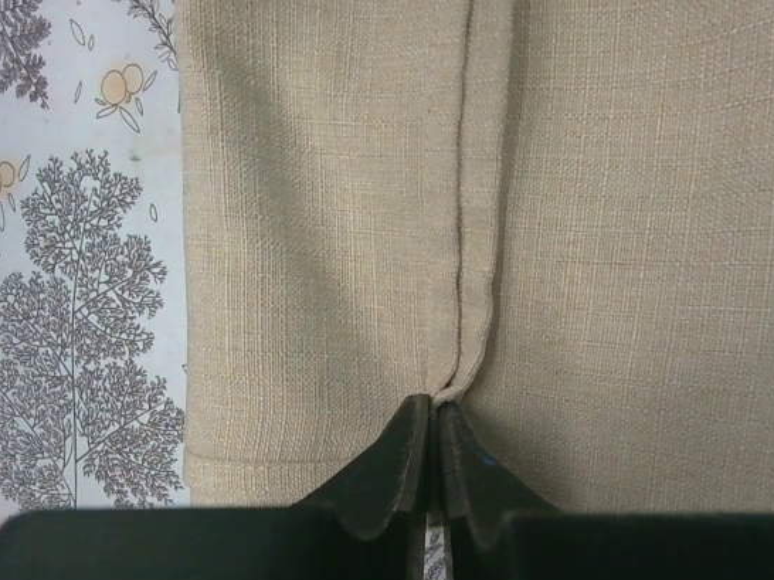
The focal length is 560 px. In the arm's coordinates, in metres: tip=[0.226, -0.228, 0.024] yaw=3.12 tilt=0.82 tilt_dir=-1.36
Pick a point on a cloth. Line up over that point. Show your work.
Cloth: at (533, 212)
Spot straight below the gripper: (438, 409)
Gap right in the picture ≈ 0.025 m
Gap up in the picture ≈ 0.052 m
Picture right, in the arm's axes = (cos(yaw), sin(yaw)) = (cos(3.12), sin(3.12)) = (-1.000, 0.022)
Picture up, in the arm's axes = (-sin(yaw), cos(yaw)) = (-0.022, -1.000)
Move = gap right × picture right + gap up × picture up = 0.025 × (-1.000, 0.022) + 0.052 × (-0.022, -1.000) = (-0.026, -0.051) m
New position = tip + move = (0.226, -0.228) + (-0.026, -0.051) = (0.200, -0.279) m
Distance to move = √((-0.026)² + (-0.051)²) = 0.057 m
Already lined up (within 0.02 m)? 0.057 ≥ 0.02, so no
